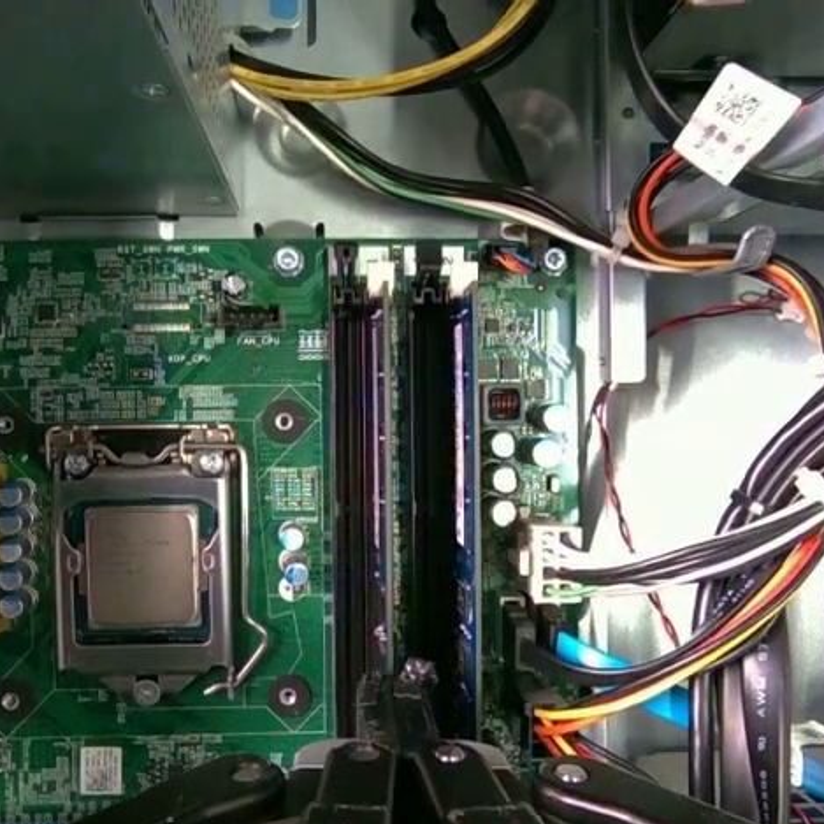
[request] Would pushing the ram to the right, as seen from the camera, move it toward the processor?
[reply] No
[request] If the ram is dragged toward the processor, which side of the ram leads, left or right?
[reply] Left
